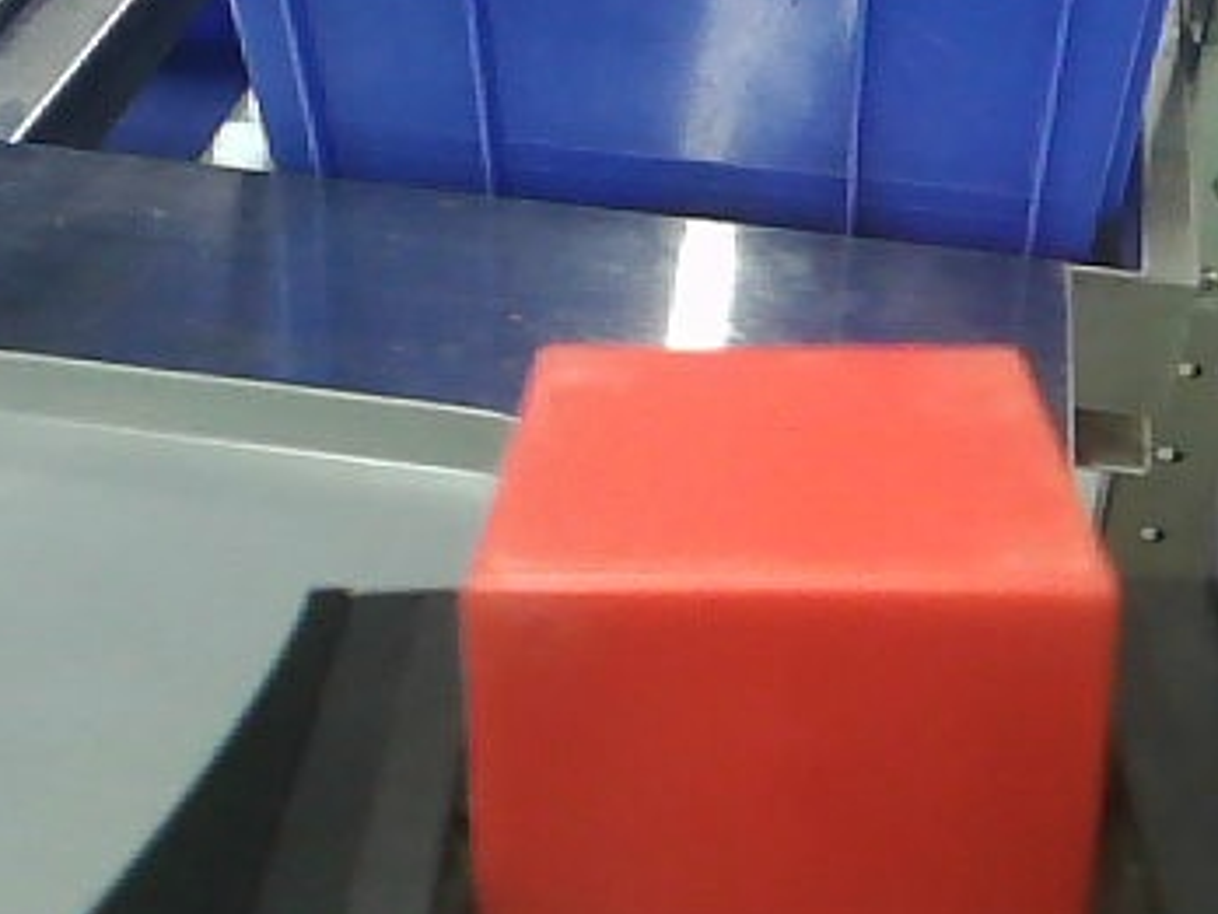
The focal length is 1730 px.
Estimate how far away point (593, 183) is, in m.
0.635
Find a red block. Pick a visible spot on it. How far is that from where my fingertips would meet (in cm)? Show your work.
Where the fingertips would meet: at (775, 666), depth ≈ 12.0 cm
Red block: at (792, 590), depth ≈ 8.5 cm
Ahead = object depth − fingertip depth = 8.5 − 12.0 = -3.5 cm
Right of the fingertips ≈ 0.1 cm
Down from the fingertips ≈ -1.3 cm
Total distance = √(ahead² + right² + down²) = √((-3.5)² + 0.1² + (-1.3)²) = 3.7 cm
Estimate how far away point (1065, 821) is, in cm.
8.8
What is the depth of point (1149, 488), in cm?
82.5
